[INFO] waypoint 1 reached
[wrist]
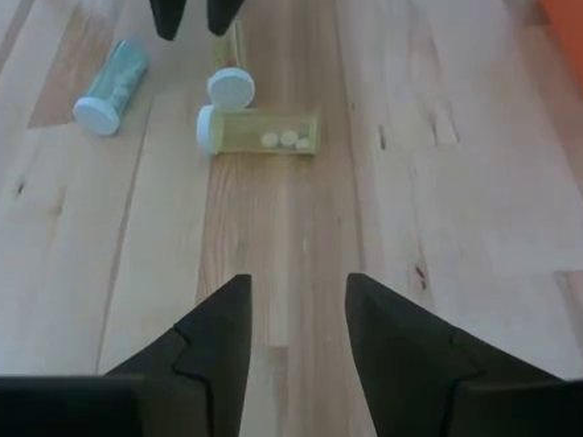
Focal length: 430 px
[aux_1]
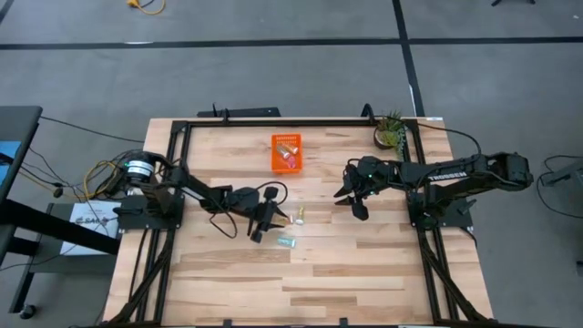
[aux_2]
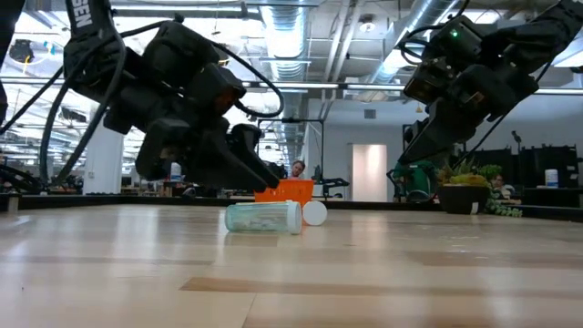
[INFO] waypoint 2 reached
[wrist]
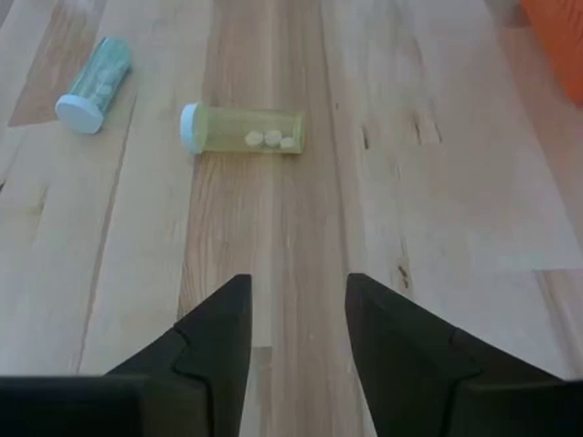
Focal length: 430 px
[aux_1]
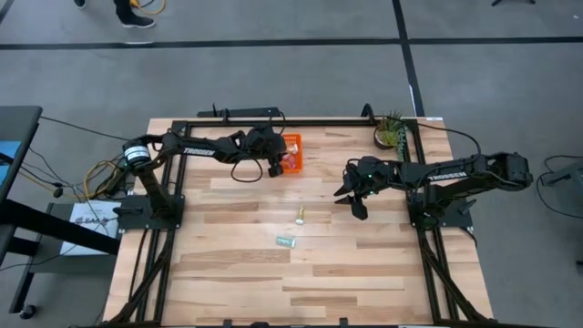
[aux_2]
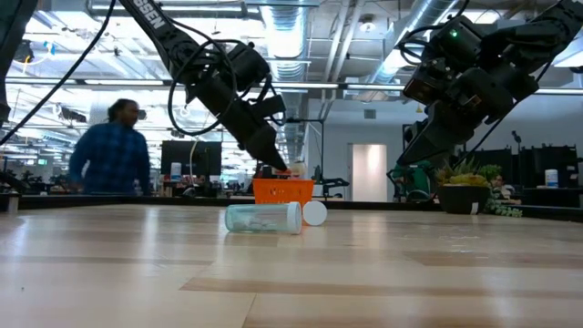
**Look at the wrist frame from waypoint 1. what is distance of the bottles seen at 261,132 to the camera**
Its depth is about 23.9cm.

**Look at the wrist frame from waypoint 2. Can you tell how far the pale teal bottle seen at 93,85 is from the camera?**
The depth is 25.5cm.

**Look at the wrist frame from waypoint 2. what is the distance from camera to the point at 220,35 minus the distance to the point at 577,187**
By about 8.2cm.

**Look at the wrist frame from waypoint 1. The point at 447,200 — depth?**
Somewhere near 20.7cm.

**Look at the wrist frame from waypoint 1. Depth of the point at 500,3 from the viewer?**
Approximately 26.6cm.

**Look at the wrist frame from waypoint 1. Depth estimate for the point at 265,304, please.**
I'd estimate 19.4cm.

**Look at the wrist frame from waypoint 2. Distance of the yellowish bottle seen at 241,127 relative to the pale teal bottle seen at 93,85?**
roughly 10.1cm

